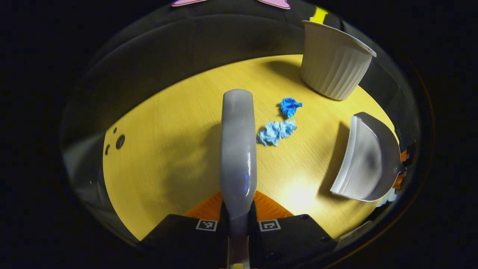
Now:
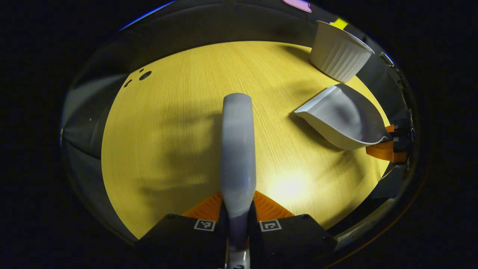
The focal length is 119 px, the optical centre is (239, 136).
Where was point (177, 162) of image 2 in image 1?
hidden
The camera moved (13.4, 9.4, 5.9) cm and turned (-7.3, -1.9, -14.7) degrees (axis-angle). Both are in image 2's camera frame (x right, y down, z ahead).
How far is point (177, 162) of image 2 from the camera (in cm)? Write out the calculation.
In image 1: hidden, so can't triangulate
Estimated depth ~ 17.6 cm
